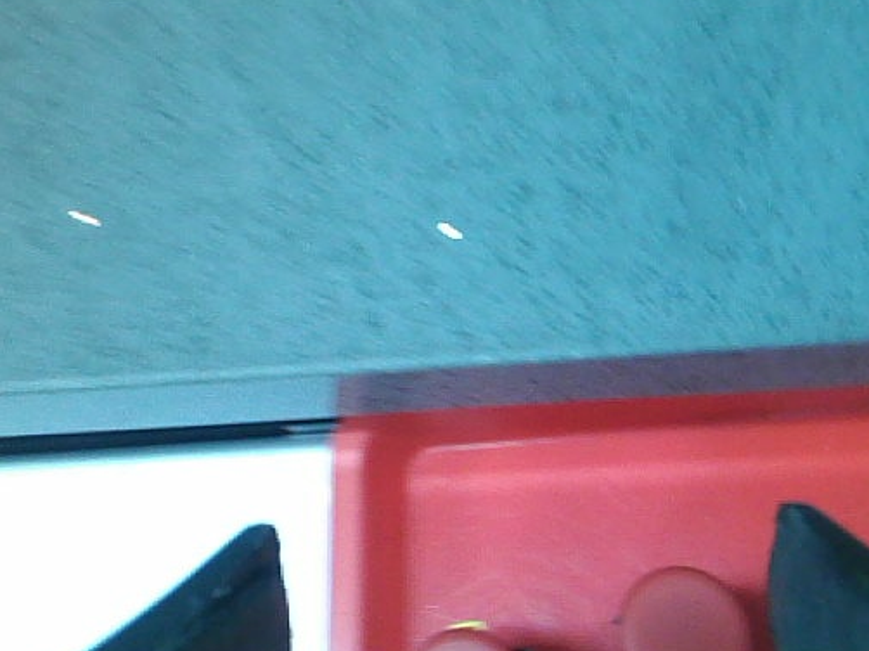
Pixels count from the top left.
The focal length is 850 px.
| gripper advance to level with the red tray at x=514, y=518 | 196 millimeters. |
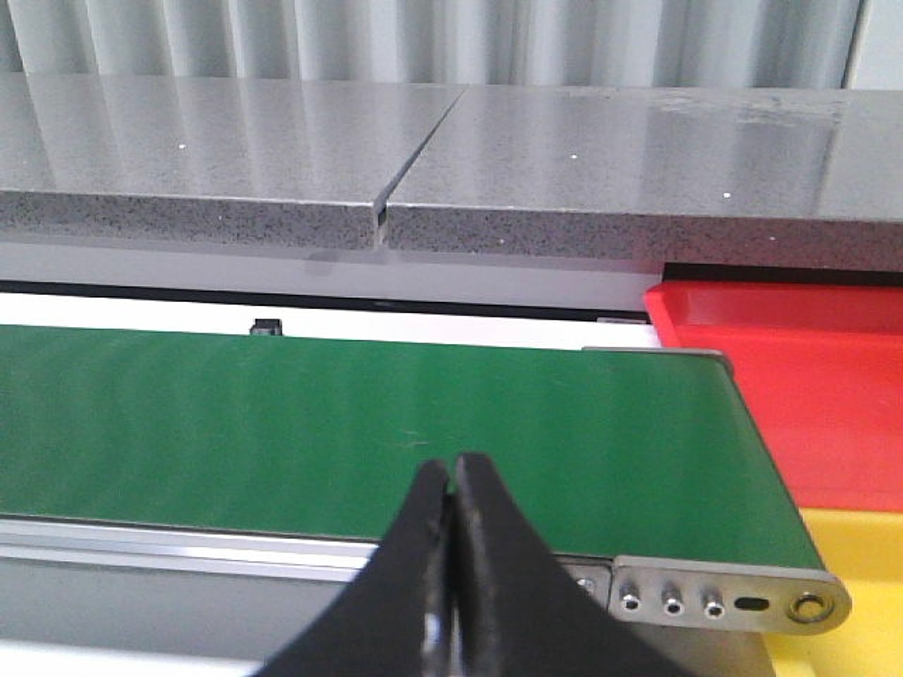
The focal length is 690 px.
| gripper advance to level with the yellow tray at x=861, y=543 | 170 millimeters. |
